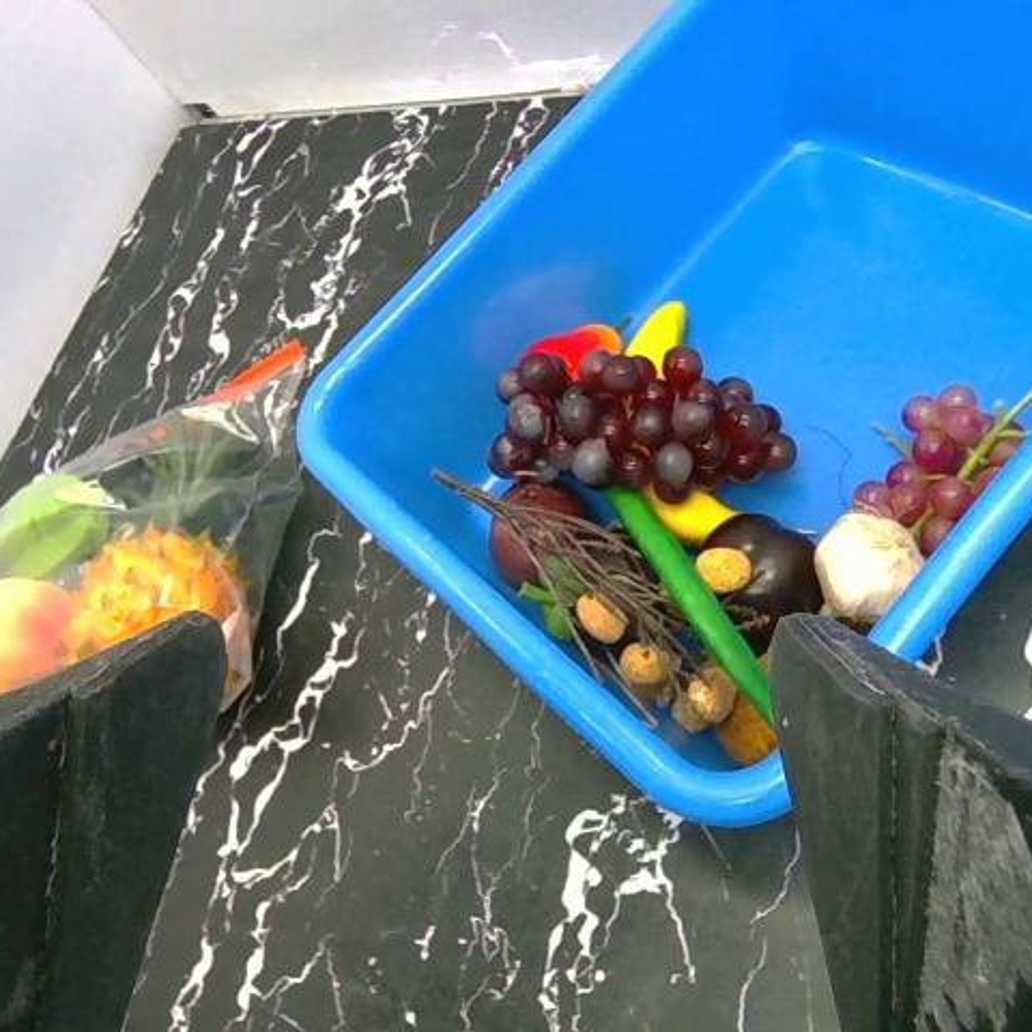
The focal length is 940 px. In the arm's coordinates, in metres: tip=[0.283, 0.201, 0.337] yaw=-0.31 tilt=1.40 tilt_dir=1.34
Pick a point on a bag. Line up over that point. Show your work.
Bag: pixel (136, 538)
Where the gripper would land: (801, 884)
Error right in the image: about -0.317 m
Error up in the image: about 0.186 m
Image right, in the arm's axes = (cos(yaw), sin(yaw)) = (cos(-0.31), sin(-0.31)) = (0.952, -0.305)
Image up, in the arm's axes = (-sin(yaw), cos(yaw)) = (0.305, 0.952)
Move = error right * image right + error up * image up = -0.317 * (0.952, -0.305) + 0.186 * (0.305, 0.952) = (-0.245, 0.274) m
New position = tip + move = (0.283, 0.201) + (-0.245, 0.274) = (0.038, 0.475) m
Distance to move = sqrt((-0.245)^2 + 0.274^2) = 0.368 m
Lined up already (within 0.02 m)? 0.368 >= 0.02, so no
